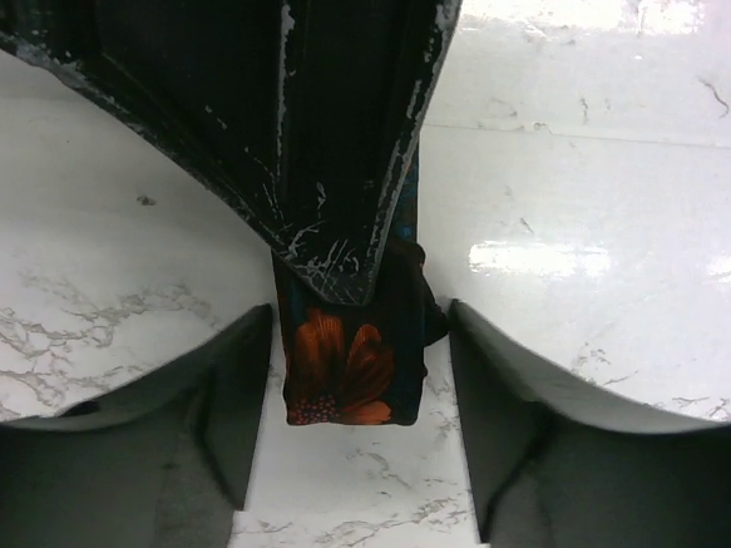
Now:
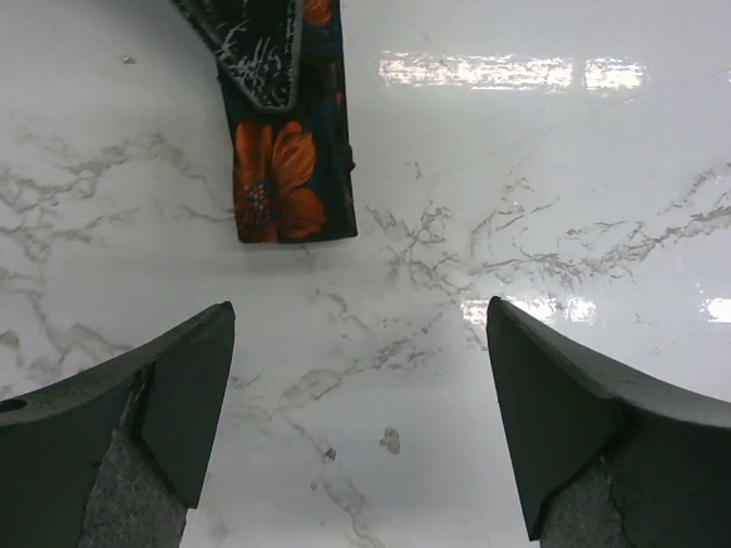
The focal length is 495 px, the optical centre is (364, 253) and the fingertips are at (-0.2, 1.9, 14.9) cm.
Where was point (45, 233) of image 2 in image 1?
[58, 380]
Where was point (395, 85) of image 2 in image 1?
[463, 243]
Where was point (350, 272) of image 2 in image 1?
[395, 435]
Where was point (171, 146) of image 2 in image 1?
[197, 298]
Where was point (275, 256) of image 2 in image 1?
[319, 426]
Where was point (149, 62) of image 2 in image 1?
[171, 204]
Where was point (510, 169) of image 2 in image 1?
[586, 340]
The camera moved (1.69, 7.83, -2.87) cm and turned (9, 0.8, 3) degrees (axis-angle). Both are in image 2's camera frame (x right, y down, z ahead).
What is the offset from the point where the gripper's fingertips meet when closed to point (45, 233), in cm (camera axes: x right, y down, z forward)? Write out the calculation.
Same point in image 1: (58, 380)
Lens distortion: small
Without the rotation = (58, 380) rotated by (-9, -0.8, -3) degrees = (40, 486)
Parallax in y = 486 - 233 = 253 px
Pixels from centre = 486 - 253 = 233 px
Depth = (focal length · move down - pixels from centre · move ahead) / parallax = (495 · 7.83 - 233 · (-2.87)) / 253 = (3875.85 - (-668.71)) / 253 = 4544.56 / 253 = 18.0 cm
Right of the camera ≈ -11.8 cm
Down from the camera ≈ -0.7 cm
From the fingertips = (right, down, depth) - fingertips = (-11.8, -0.7, 18.0) - (-0.2, 1.9, 14.9) = (-11.6, -2.6, 3.1) cm
If I closed now, would that point be between the fingertips? no
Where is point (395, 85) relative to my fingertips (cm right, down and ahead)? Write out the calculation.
Same point in image 1: (463, 243)
Lens distortion: small
Without the rotation = (463, 243) rotated by (-9, -0.8, -3) degrees = (458, 316)
Parallax in y = 316 - 85 = 231 px
Pixels from centre = 316 - 253 = 63 px
Depth = (focal length · move down - pixels from centre · move ahead) / parallax = (495 · 7.83 - 63 · (-2.87)) / 231 = (3875.85 - (-180.81)) / 231 = 4056.66 / 231 = 17.6 cm
Right of the camera = (x - centre x) · depth / focal length = (395 - 364) · 17.6 / 495 = 1.1 cm
Down from the camera = (y - centre y) · depth / focal length = (85 - 253) · 17.6 / 495 = -6.0 cm
From the fingertips = (right, down, depth) - fingertips = (1.1, -6.0, 17.6) - (-0.2, 1.9, 14.9) = (1.3, -7.9, 2.7) cm
If I closed now, would that point be between the fingertips? no
